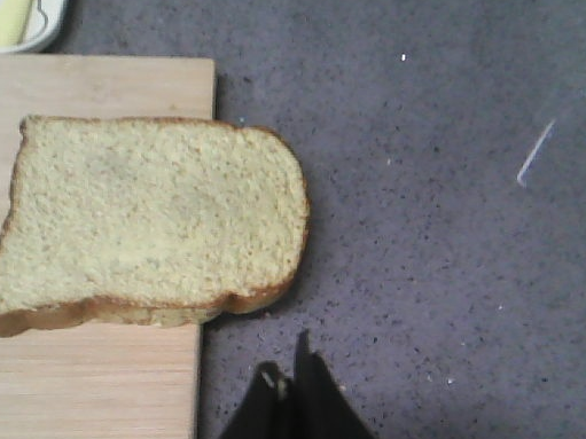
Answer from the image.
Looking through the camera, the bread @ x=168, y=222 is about 0.27 meters away.
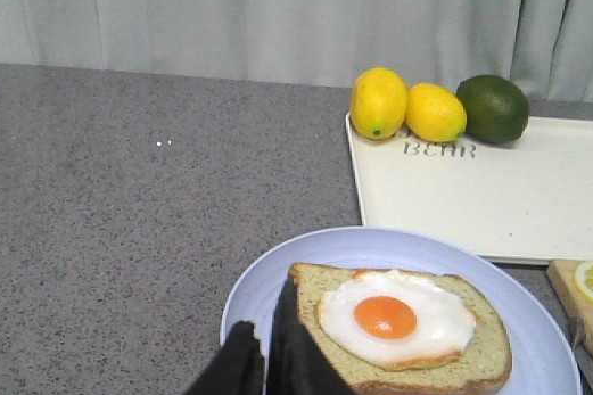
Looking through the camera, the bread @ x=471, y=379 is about 0.35 meters away.
